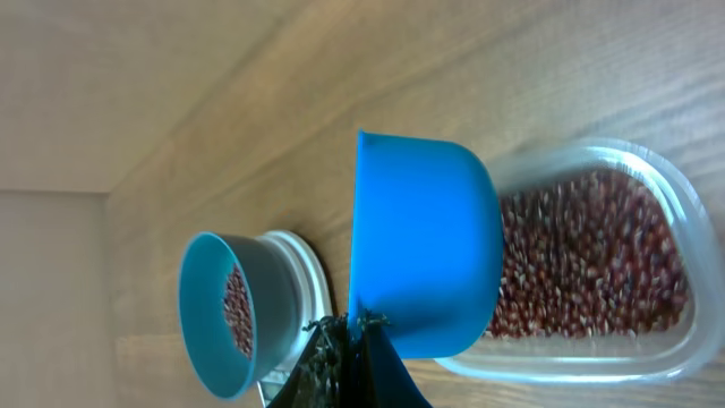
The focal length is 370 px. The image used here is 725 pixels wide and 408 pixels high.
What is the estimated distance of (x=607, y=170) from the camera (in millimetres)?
194

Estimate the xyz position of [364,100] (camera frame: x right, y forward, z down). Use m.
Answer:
(0.005, 0.370, -0.103)

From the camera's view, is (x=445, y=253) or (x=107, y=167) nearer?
(x=445, y=253)

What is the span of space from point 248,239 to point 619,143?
329 mm

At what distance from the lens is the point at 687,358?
0.502ft

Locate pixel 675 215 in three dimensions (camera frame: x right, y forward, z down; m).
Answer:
(0.136, 0.156, 0.006)

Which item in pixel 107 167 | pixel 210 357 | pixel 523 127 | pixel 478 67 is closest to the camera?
pixel 523 127

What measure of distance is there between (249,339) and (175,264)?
36.8cm

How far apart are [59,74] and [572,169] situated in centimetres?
61.8

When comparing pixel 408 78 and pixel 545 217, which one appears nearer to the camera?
pixel 545 217

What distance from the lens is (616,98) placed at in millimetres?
228

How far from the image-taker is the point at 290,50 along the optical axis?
0.451m

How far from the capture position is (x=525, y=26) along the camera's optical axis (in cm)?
26.6

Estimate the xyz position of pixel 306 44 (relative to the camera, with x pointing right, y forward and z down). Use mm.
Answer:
(-62, 431, -185)

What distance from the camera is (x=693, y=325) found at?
6.16 inches

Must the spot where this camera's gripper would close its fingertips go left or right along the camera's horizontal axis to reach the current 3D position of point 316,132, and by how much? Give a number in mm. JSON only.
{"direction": "left", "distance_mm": 49}

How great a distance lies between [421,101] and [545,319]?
0.198 meters

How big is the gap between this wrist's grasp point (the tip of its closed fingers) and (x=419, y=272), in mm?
23

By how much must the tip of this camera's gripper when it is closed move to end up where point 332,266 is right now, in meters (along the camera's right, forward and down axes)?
(-0.029, 0.307, 0.036)

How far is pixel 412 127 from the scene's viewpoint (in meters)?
0.331

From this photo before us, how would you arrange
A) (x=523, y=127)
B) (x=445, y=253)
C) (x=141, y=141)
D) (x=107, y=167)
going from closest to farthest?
(x=445, y=253)
(x=523, y=127)
(x=141, y=141)
(x=107, y=167)

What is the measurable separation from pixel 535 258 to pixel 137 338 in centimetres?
92.5

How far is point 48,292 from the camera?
3.001 ft

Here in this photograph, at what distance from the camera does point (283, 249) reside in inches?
15.62

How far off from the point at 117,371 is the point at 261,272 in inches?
35.77

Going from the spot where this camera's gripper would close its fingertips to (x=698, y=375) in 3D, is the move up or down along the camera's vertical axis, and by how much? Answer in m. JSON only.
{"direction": "down", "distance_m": 0.061}

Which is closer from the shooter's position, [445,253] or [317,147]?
[445,253]
